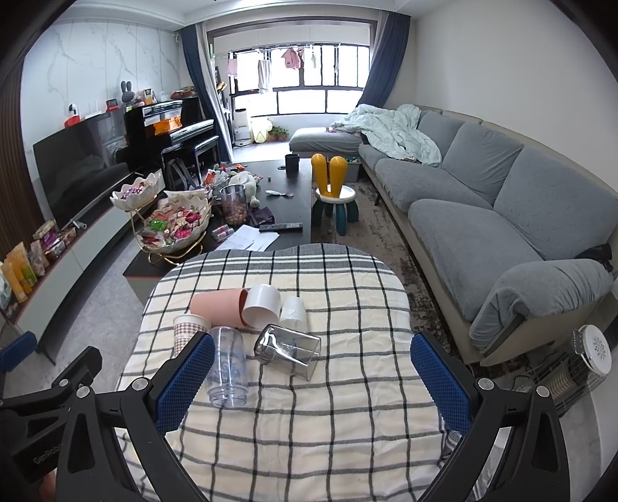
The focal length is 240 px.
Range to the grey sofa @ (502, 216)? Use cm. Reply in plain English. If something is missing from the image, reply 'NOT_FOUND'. 100.7 centimeters, roughly.
